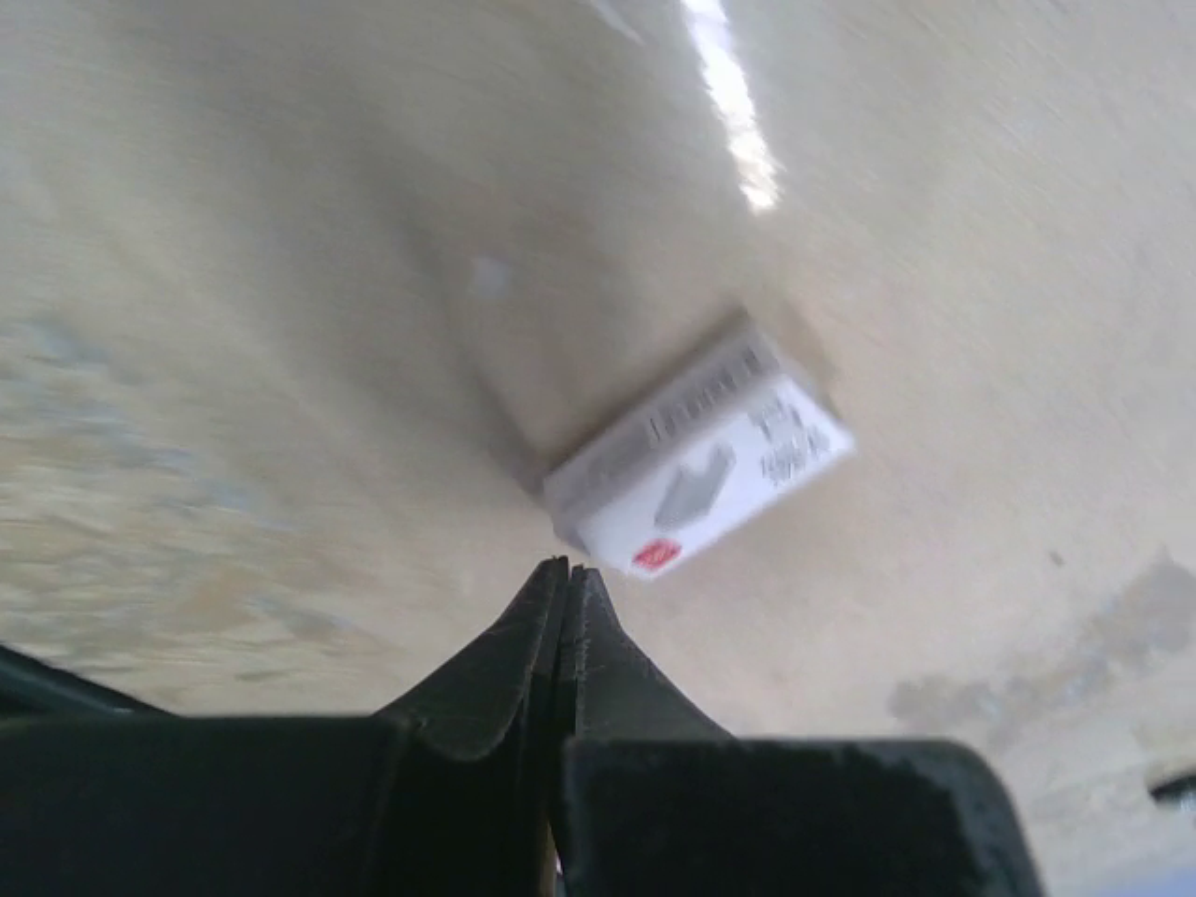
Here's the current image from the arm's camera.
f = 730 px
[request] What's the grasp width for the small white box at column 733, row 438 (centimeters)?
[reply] 3.1 cm
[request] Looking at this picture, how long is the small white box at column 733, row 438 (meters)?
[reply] 0.051 m
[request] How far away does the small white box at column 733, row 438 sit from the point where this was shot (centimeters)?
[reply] 13.2 cm
